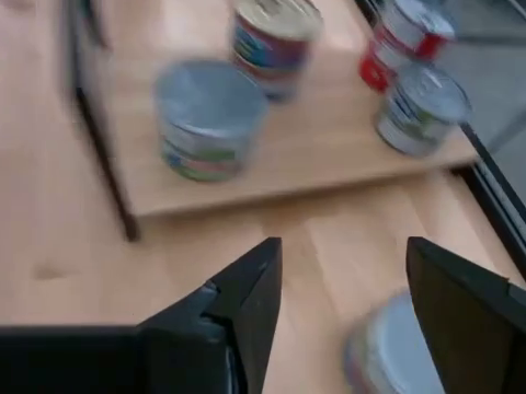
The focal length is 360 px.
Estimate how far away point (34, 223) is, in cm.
29.5
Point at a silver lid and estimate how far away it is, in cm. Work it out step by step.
Pixel: (213, 102)
Edges: (157, 99), (266, 99)
Apparent size = 266 − 157 = 109 px
Actual size ≈ 8.5 cm
Depth = focal length × actual size / apparent size = 360 × 8.5 / 109 = 28.1 cm
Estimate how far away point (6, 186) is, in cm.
30.2
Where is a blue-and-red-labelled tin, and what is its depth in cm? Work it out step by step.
Pixel: (276, 23)
Edges: (233, 44), (310, 50)
Apparent size = √((310 − 233)² + (50 − 44)²) = 77 px
Actual size ≈ 7.4 cm
Depth = focal length × actual size / apparent size = 360 × 7.4 / 77 = 34.6 cm
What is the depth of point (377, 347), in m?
0.25
